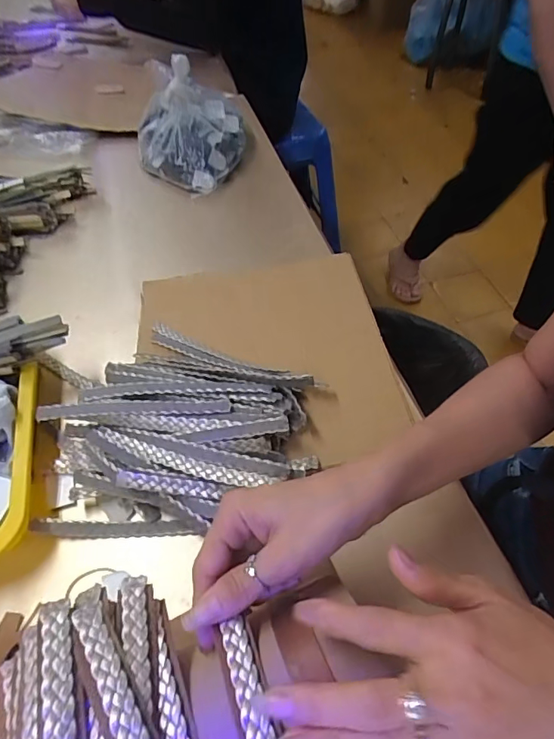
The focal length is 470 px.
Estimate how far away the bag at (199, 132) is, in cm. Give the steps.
Opposite edges: (184, 55), (184, 190)
Real size ~ 21.1 cm
Size in the image = 190 - 55 = 135 px
Distance = focal length * real size / size in the image = 470 * 21.1 / 135 = 73.5 cm
